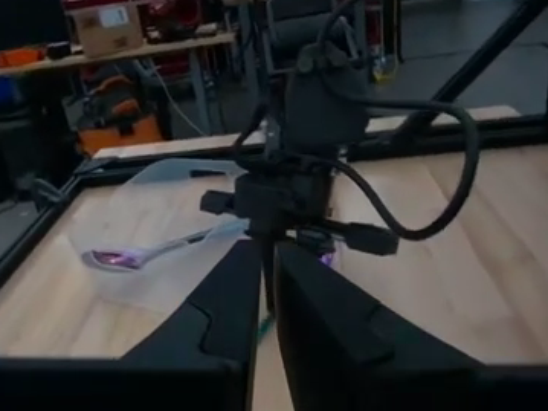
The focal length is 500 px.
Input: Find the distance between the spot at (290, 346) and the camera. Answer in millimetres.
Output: I'd say 92 millimetres.
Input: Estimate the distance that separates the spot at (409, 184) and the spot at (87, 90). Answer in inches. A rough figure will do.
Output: About 109 inches.
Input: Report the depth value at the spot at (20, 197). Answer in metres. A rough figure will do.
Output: Looks like 2.72 metres.
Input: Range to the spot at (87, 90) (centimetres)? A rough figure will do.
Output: The depth is 299 centimetres.
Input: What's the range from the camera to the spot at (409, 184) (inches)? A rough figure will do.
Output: Somewhere near 27 inches.
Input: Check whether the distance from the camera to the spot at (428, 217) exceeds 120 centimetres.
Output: nope
